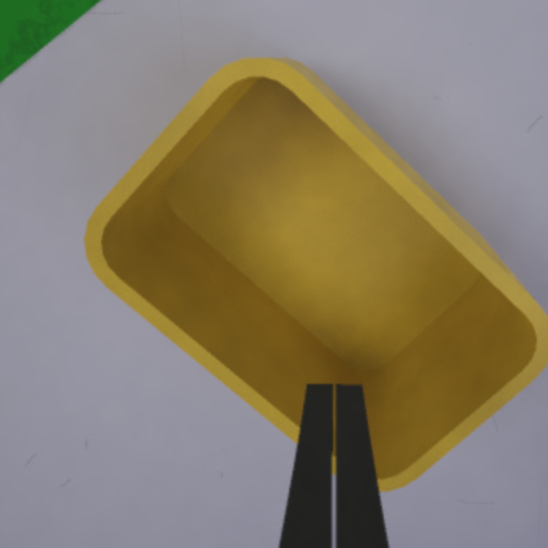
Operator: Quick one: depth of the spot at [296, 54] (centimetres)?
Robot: I'd estimate 27.0 cm.
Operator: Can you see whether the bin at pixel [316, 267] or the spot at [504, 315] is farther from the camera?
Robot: The bin at pixel [316, 267] sits farther back.
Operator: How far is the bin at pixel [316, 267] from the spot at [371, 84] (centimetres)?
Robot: Straight line: 10.0 cm.
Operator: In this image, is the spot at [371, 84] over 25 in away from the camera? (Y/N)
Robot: N
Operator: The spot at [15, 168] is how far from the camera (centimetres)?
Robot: Close to 30.6 cm.
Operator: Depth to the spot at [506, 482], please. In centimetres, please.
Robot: Its depth is about 34.8 cm.
